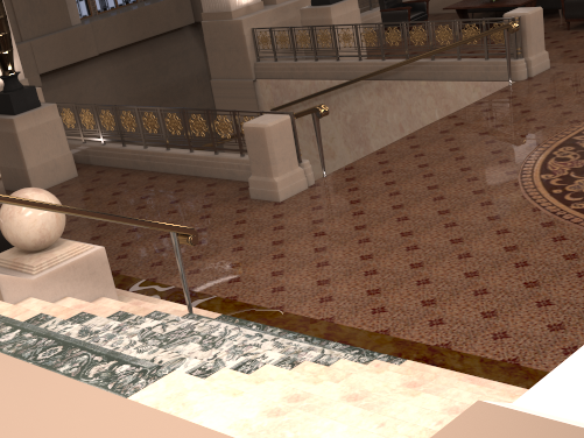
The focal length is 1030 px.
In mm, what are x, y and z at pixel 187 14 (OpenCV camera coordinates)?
(-2472, -4726, 24920)

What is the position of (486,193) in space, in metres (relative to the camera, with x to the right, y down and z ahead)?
(1.85, -0.22, 10.01)

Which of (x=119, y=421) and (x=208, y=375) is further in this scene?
(x=208, y=375)

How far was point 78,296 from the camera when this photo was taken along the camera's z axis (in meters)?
7.75

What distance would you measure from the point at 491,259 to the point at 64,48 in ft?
52.2

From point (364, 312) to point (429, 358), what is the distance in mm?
997

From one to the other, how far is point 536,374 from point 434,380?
2.81 feet

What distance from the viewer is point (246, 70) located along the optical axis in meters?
17.4

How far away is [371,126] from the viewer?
16.0 m

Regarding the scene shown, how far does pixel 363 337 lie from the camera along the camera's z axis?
7492 millimetres

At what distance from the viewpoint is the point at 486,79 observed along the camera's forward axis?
1435 cm

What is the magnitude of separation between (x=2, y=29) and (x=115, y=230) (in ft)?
11.1

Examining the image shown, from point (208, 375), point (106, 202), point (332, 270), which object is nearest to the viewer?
point (208, 375)

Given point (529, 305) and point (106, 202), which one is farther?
point (106, 202)

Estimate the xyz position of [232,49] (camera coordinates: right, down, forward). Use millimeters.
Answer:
(-988, -2750, 17460)

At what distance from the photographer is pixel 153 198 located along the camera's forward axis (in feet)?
38.9

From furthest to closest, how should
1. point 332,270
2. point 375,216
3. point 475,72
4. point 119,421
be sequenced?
point 475,72
point 375,216
point 332,270
point 119,421

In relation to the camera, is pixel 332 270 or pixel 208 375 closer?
pixel 208 375

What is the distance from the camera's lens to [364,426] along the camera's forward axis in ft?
15.3

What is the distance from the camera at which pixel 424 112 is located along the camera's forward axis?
15.2m

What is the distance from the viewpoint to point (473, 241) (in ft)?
29.2

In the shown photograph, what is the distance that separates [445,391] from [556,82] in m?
8.77

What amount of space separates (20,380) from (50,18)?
716 inches
